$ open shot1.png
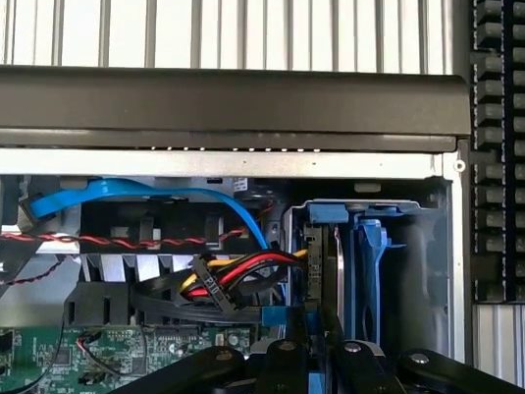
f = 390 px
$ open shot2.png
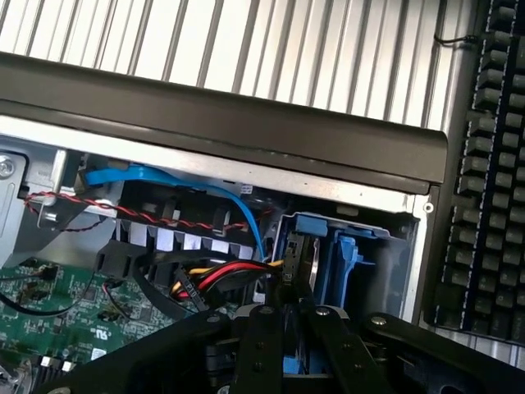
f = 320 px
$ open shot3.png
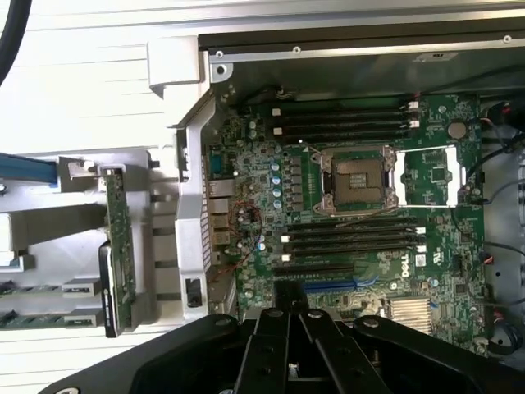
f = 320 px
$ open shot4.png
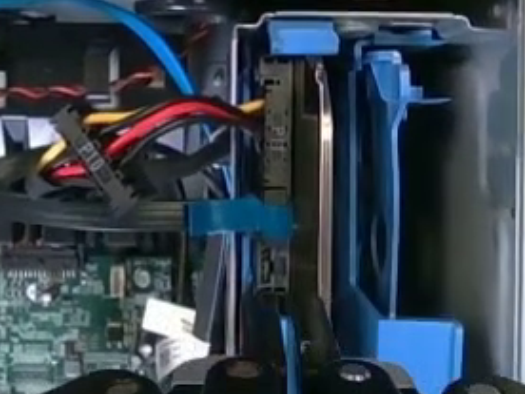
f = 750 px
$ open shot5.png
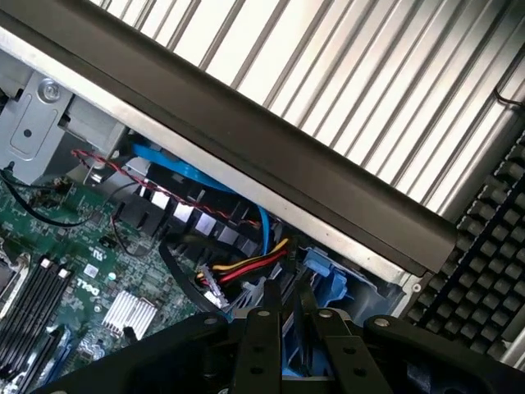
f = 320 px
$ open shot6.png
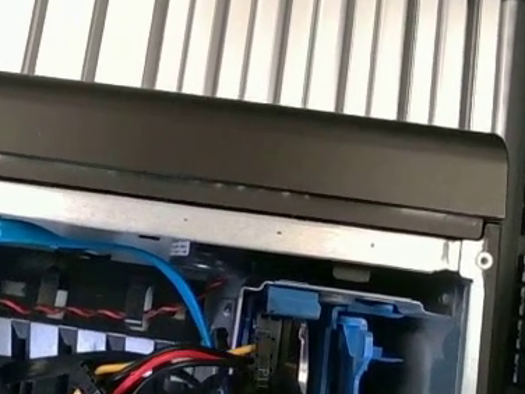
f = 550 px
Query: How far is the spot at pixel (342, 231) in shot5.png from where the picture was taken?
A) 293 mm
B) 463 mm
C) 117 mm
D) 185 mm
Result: D
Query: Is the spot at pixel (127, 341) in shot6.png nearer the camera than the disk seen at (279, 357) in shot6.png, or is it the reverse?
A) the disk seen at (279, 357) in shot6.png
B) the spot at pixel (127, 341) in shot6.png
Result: A
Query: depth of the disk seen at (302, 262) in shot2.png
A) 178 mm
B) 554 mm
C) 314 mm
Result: A
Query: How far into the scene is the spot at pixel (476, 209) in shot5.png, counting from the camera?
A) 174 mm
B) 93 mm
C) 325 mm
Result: C
